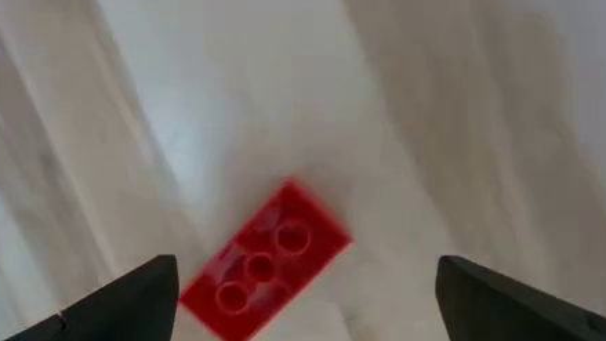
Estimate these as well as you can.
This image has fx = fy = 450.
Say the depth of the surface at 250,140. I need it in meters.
Relative to the camera, the surface at 250,140 sits at a depth of 0.180 meters.

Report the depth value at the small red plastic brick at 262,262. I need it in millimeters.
From the viewpoint of this photo, the small red plastic brick at 262,262 is 164 millimeters away.

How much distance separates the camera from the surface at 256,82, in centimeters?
Measured from the camera, the surface at 256,82 is 17.8 centimeters away.

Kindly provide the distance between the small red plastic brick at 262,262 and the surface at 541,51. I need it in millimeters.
In the real scene, the small red plastic brick at 262,262 and the surface at 541,51 are separated by 130 millimeters, point to point.

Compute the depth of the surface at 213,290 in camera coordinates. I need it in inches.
From the lens, the surface at 213,290 is about 6.5 inches away.

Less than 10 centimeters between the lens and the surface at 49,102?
no

